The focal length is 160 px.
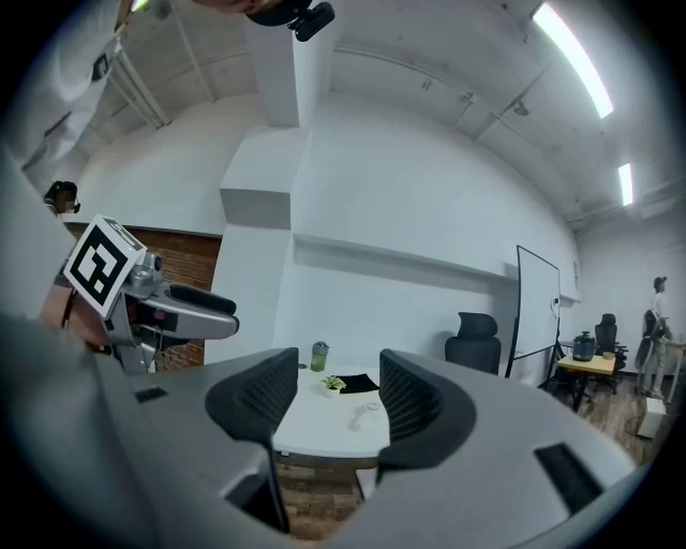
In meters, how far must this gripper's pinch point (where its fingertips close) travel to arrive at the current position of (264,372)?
0.054

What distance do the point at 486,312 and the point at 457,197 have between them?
3.343 ft

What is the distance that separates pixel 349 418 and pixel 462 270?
124.8cm

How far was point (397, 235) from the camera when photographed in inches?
36.73

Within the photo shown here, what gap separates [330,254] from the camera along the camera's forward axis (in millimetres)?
1030

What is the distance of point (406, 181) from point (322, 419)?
136.9cm

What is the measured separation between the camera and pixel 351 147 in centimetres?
100.2

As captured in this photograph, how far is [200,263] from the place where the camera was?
36.57 inches

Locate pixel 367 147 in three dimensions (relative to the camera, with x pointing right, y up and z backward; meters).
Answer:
(0.188, 0.915, -1.023)

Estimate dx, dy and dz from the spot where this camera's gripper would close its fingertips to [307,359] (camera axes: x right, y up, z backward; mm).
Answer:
(-208, -500, -810)

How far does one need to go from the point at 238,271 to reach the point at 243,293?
0.119m

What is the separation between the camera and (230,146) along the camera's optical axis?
92.3 centimetres

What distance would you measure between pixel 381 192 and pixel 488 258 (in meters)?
0.992

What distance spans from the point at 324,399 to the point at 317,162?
1.290 m

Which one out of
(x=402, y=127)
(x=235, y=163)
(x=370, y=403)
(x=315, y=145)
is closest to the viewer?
(x=370, y=403)

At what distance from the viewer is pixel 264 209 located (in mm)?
760

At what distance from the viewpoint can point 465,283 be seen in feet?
3.709

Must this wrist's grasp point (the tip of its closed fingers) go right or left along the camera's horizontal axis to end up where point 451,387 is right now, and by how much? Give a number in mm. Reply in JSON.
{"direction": "right", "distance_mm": 48}

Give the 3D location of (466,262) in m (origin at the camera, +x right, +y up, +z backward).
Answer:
(0.885, 0.060, -0.978)

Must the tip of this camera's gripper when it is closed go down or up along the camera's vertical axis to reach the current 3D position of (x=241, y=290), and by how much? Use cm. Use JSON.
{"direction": "down", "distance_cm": 4.8}

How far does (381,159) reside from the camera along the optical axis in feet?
3.343

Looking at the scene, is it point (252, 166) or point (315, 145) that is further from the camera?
point (315, 145)

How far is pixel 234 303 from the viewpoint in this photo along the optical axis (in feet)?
0.697

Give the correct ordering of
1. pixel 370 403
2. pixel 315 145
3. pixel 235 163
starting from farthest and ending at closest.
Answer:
1. pixel 315 145
2. pixel 235 163
3. pixel 370 403

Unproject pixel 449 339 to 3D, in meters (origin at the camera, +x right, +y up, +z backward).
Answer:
(0.655, -0.418, -0.832)

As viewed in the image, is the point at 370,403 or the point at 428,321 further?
the point at 428,321
